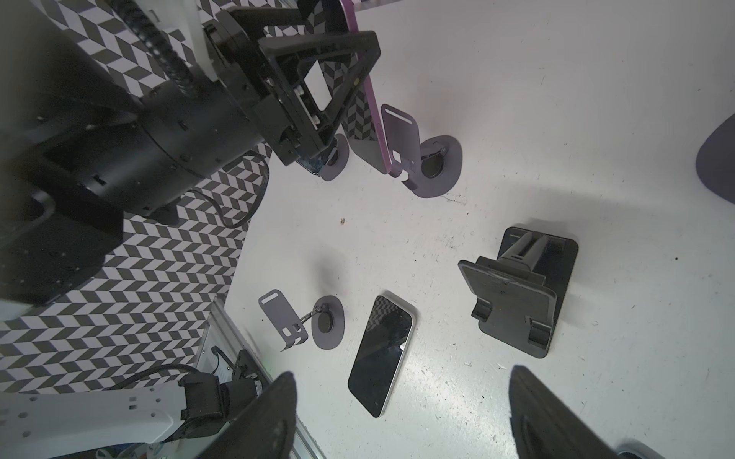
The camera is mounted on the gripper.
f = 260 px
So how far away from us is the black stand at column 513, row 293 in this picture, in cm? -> 19
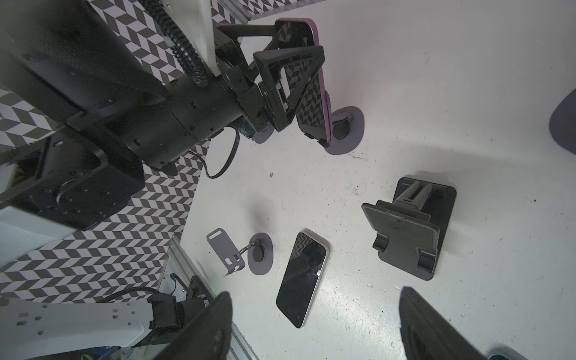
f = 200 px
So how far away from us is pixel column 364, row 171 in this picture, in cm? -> 33
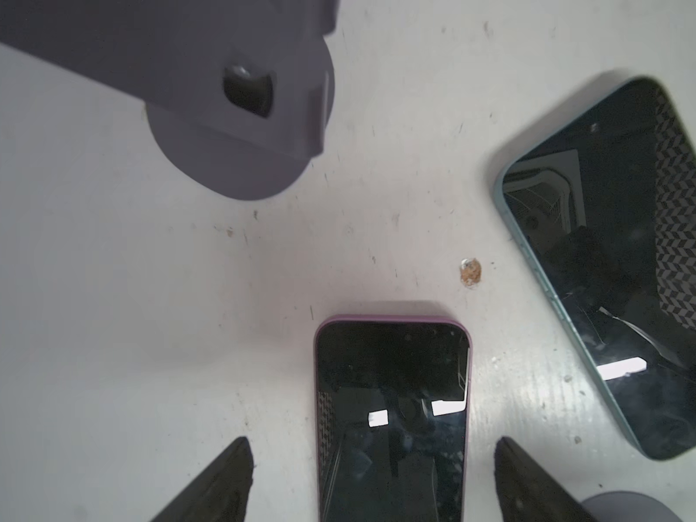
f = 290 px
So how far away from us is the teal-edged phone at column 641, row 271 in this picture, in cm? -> 12
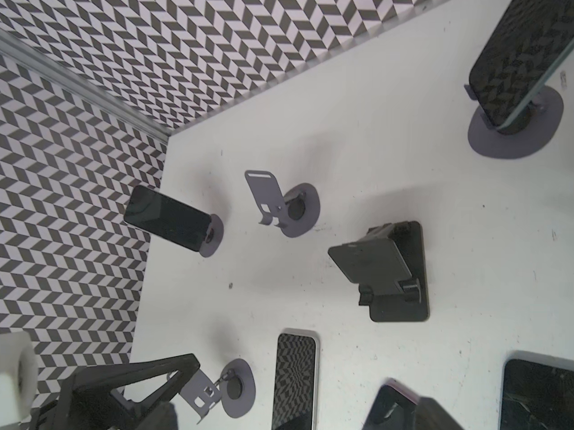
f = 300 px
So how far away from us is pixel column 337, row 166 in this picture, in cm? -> 48
